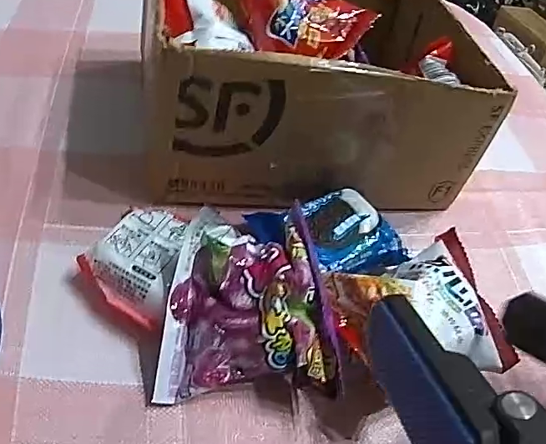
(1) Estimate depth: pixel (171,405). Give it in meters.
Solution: roughly 0.26 meters
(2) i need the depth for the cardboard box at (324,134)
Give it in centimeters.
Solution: roughly 31 centimeters
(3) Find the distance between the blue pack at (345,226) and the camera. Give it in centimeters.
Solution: roughly 32 centimeters
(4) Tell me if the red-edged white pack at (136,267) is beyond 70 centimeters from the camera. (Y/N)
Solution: N
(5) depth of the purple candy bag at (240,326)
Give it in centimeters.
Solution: roughly 25 centimeters
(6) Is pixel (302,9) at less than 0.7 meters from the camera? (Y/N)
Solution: Y
